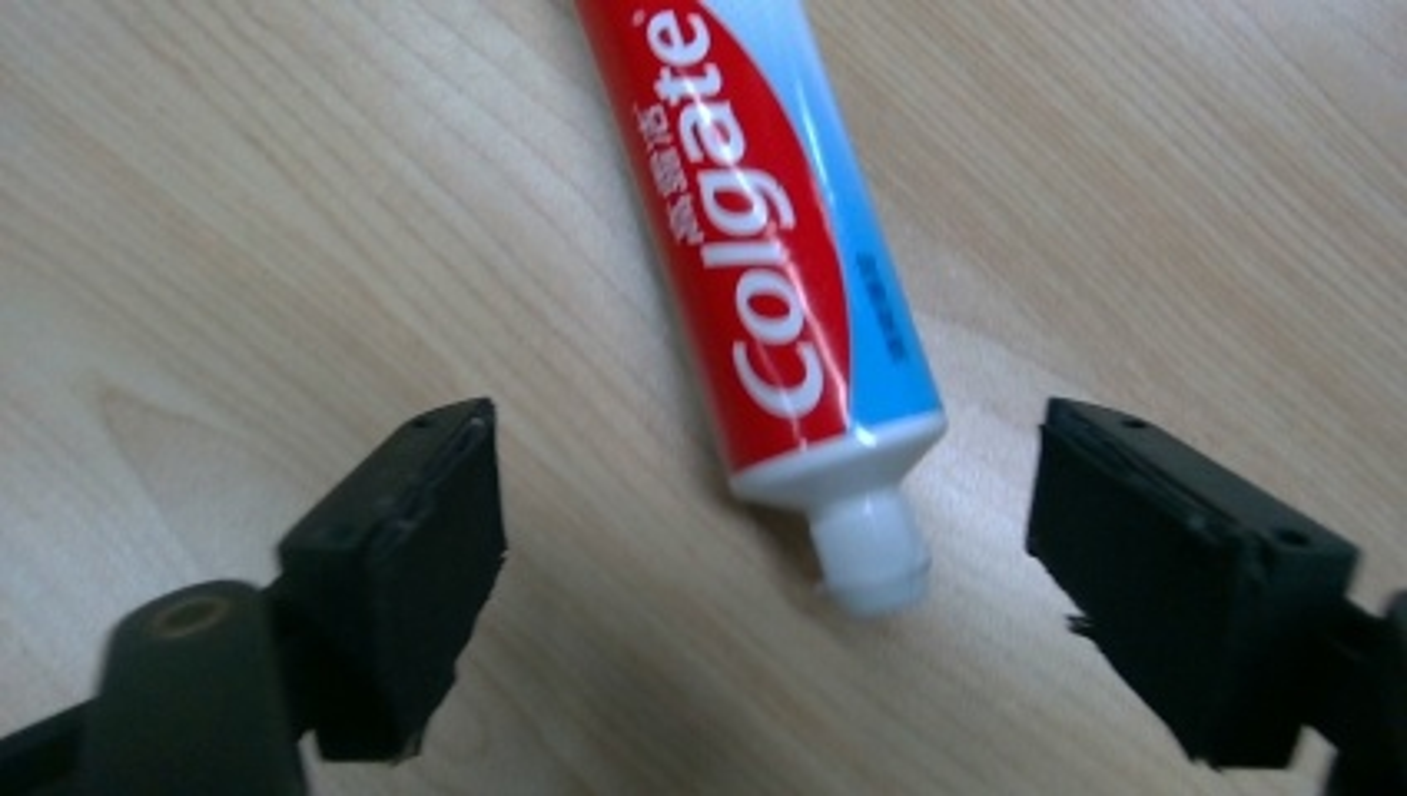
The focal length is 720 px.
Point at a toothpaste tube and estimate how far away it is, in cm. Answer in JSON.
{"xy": [788, 293], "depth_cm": 11.0}
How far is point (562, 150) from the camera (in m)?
0.150
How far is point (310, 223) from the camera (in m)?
0.147
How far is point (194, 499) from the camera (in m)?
0.139
